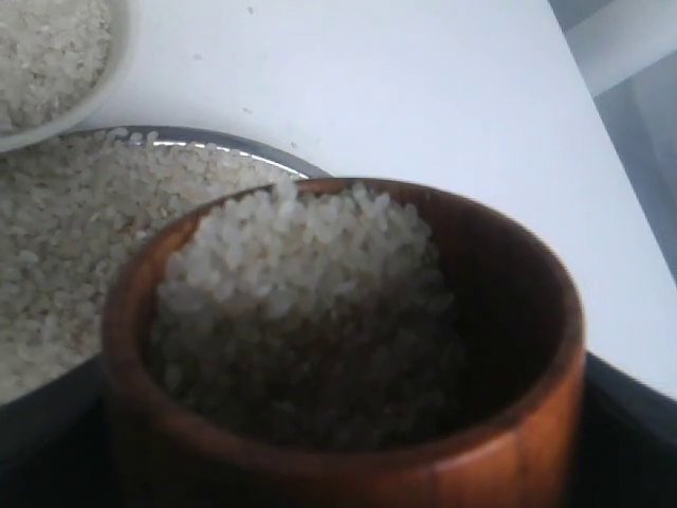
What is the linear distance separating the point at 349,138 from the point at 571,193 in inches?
7.25

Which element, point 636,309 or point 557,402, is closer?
point 557,402

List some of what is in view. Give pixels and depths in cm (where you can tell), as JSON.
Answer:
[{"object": "steel plate", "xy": [264, 152], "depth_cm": 21.7}, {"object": "wooden cup", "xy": [350, 423]}]

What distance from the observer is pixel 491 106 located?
1.202 feet

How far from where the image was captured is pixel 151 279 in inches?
3.55

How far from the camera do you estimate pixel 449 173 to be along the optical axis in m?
0.322

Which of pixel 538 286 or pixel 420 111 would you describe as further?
pixel 420 111

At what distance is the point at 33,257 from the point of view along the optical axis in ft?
0.495

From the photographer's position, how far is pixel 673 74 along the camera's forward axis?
1.651 ft

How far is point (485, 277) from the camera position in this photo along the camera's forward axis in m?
0.107

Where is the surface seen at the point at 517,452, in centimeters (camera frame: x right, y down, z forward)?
(2.2, 2.7, 6.5)

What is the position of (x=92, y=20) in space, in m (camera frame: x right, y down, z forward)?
(-0.087, -0.076, 0.187)

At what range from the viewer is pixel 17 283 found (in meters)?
0.148

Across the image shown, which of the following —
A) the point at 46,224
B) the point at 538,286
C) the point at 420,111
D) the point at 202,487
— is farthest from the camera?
the point at 420,111

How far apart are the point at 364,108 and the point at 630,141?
15.13 inches

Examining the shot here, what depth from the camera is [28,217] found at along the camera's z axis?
0.501 feet

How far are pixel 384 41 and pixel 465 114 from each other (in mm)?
72

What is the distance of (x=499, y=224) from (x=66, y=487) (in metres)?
0.084
